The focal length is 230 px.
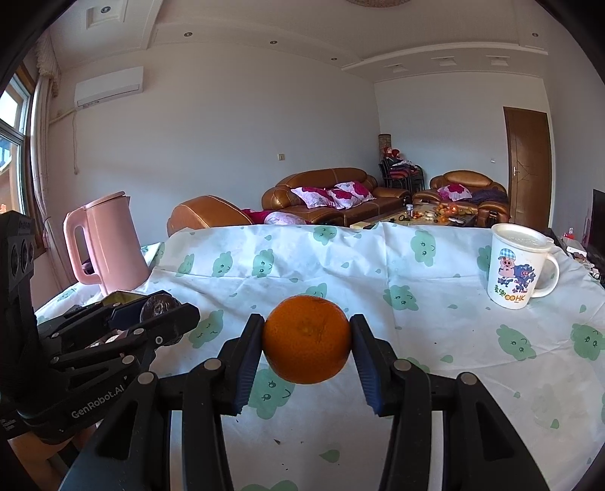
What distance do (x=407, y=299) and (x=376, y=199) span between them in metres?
3.072

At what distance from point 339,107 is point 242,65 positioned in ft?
5.956

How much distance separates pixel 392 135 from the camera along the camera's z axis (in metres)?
3.918

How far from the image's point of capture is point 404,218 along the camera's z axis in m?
1.809

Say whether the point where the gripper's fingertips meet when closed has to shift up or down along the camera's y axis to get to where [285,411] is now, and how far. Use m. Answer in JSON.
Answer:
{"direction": "down", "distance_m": 0.088}

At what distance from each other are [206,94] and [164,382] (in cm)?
294.8

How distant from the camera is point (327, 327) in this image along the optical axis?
103mm

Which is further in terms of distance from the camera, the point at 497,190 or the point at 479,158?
the point at 479,158

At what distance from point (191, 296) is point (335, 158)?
3.596 m

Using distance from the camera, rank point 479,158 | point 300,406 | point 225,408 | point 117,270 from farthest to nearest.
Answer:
point 479,158, point 117,270, point 300,406, point 225,408

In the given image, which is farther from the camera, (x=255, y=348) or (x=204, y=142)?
(x=204, y=142)

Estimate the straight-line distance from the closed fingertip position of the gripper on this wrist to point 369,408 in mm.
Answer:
99

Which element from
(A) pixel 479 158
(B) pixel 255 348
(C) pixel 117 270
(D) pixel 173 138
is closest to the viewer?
(B) pixel 255 348

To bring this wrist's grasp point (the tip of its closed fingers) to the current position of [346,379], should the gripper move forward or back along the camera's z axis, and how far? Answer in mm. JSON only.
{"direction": "forward", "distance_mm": 58}

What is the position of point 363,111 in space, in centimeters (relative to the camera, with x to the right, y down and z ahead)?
(111.3, -284.0, 367.3)

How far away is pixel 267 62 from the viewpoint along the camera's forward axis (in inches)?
89.84

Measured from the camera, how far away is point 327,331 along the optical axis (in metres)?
0.102

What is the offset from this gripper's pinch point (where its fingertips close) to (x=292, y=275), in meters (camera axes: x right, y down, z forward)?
(-0.023, -0.011, 0.261)

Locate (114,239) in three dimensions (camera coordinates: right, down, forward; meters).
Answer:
(-0.405, -0.044, 0.367)

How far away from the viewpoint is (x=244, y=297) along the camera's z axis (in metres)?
0.338

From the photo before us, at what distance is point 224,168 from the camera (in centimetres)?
240.1

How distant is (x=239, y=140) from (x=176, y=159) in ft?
2.635

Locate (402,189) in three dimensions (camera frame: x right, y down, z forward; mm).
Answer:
(1551, -1130, 3371)

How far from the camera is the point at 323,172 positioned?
10.122 feet

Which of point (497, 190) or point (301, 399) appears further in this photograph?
point (497, 190)

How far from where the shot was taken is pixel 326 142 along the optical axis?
327.4 centimetres

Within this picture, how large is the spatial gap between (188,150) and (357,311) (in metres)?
2.569
